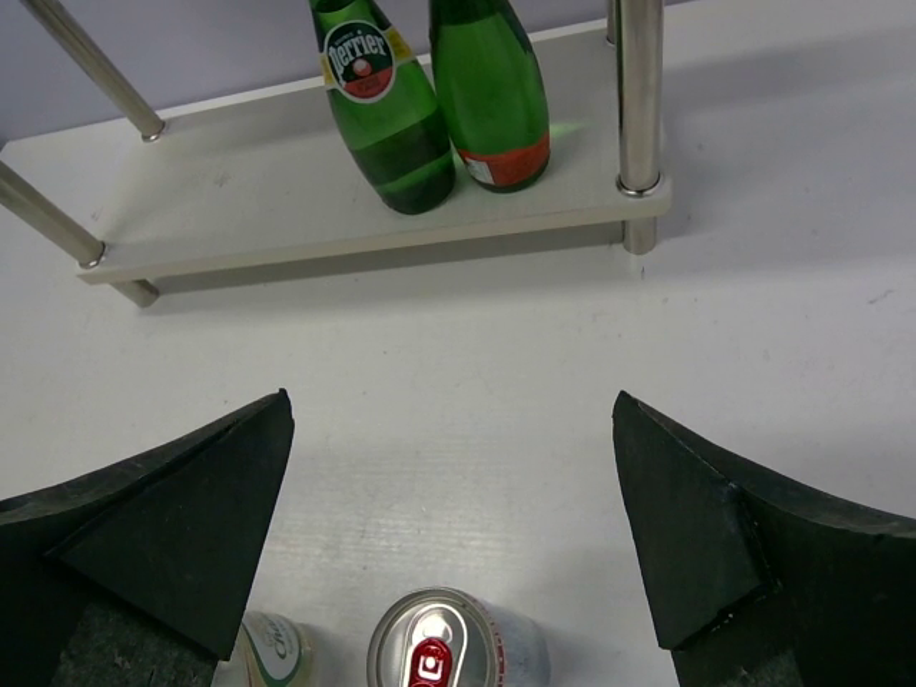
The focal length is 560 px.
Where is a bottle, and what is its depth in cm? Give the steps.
Pixel: (387, 110)
Endpoints: (335, 119), (427, 81)
Apparent size = √((427 - 335)² + (119 - 81)²) = 100 px
True size ≈ 6.2 cm
Depth = focal length · true size / apparent size = 560 · 6.2 / 100 = 34.7 cm
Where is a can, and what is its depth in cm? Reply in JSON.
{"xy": [440, 637], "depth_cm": 20.6}
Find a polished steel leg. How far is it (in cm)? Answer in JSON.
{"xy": [93, 63], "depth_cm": 49.8}
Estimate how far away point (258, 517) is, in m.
0.128
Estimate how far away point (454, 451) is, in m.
0.384
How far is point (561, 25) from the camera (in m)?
0.588
